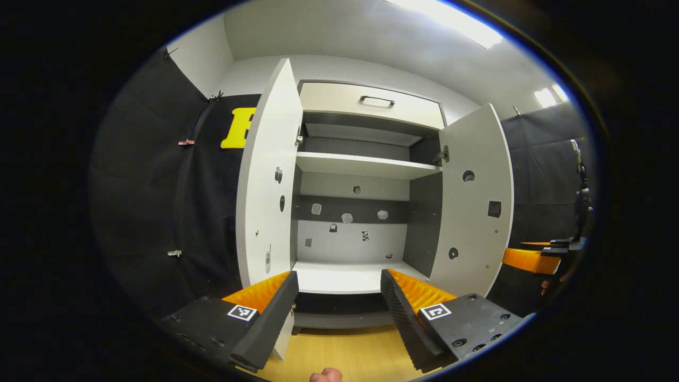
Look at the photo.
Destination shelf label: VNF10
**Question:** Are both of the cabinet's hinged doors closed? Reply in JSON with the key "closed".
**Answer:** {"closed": false}

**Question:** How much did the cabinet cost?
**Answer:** The photo can't show what the cabinet cost.

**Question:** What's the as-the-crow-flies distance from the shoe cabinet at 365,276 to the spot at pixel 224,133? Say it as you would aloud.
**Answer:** One hundred eight centimetres.

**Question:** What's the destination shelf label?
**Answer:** The destination shelf label is VNF10.

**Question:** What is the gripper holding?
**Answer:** Nothing, it's empty.

